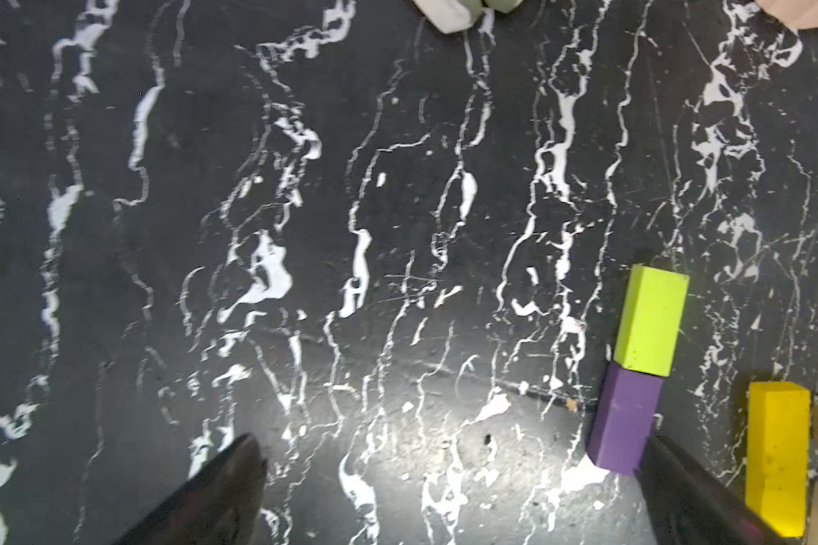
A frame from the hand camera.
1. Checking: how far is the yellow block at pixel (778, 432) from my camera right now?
Approximately 9.6 inches.
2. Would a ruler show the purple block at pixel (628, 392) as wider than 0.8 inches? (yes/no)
Yes
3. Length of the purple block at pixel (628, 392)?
close to 2.3 inches
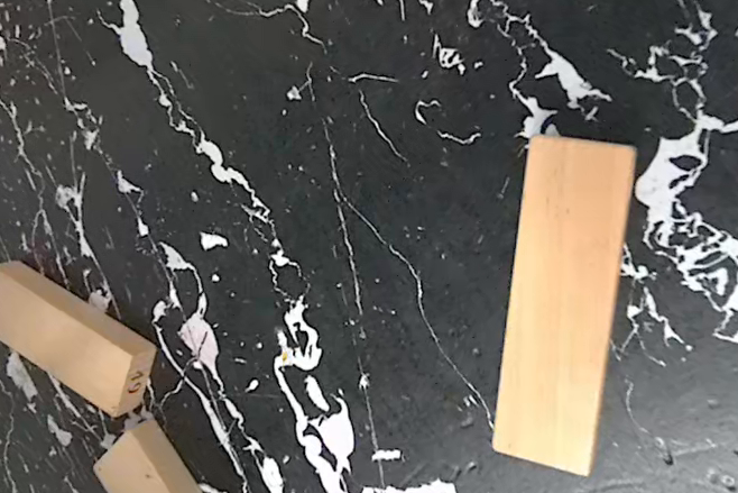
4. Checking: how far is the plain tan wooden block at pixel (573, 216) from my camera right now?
Approximately 8.5 inches.
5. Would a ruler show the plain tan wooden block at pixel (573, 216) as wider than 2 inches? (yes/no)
No
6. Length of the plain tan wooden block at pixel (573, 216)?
close to 3.5 inches
